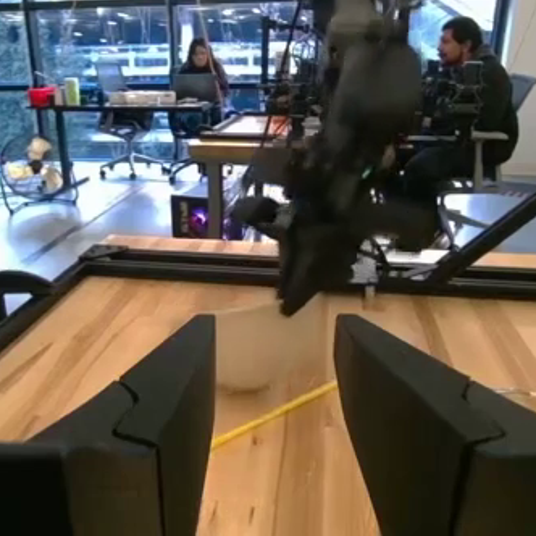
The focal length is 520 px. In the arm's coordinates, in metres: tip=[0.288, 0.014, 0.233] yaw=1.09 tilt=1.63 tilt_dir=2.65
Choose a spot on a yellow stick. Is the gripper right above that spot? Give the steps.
Yellow stick: pixel (294, 406)
Going straight down, the gripper lands: below the image
Error right in the image ≈ 0.038 m
Error up in the image ≈ 0.333 m
Image right, in the arm's axes = (cos(yaw), sin(yaw)) = (cos(1.09), sin(1.09)) = (0.462, 0.887)
Image up, in the arm's axes = (-sin(yaw), cos(yaw)) = (-0.887, 0.462)
Move = error right × image right + error up × image up = 0.038 × (0.462, 0.887) + 0.333 × (-0.887, 0.462) = (-0.278, 0.188) m
Target = tip + move = (0.288, 0.014) + (-0.278, 0.188) = (0.010, 0.202) m
Distance to move = √((-0.278)² + 0.188²) = 0.336 m
Lined up (within 0.02 m)? 0.336 ≥ 0.02, so no
